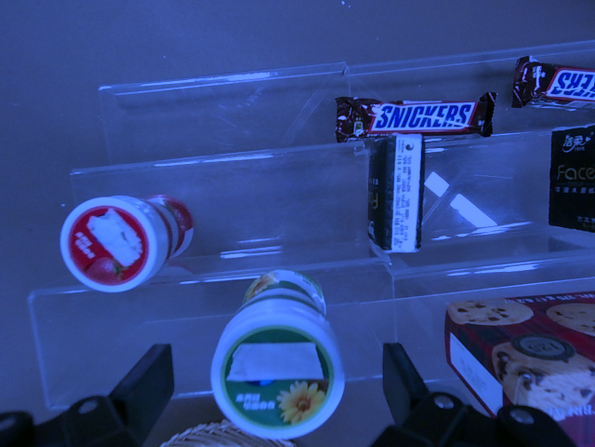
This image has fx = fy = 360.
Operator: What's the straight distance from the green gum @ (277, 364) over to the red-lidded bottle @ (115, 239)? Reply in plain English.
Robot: Close to 11.9 cm.
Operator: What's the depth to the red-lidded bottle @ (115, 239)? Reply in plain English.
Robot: That's 19.9 cm.
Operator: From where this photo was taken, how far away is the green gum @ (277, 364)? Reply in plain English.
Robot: Roughly 14.3 cm.
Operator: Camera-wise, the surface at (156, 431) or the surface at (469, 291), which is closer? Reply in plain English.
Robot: the surface at (469, 291)
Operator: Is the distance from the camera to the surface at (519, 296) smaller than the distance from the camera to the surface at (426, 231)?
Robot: yes
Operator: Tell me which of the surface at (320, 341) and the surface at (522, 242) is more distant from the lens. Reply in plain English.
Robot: The surface at (522, 242) is deeper.
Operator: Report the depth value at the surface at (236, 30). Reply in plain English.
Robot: Roughly 35.0 cm.
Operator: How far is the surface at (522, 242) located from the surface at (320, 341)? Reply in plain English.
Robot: Looks like 29.1 cm.
